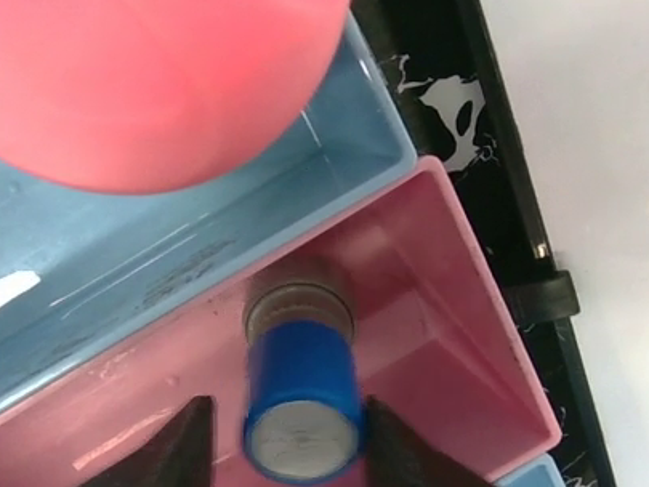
distance, fingertips to the small blue-capped tube at pixel (302, 410): 2.4 cm.
L/R of the pink rectangular plastic bin at pixel (463, 308) w.r.t. gripper: Right.
the pink rectangular plastic bin at pixel (463, 308) depth along approach from fingertips: 1.9 cm.
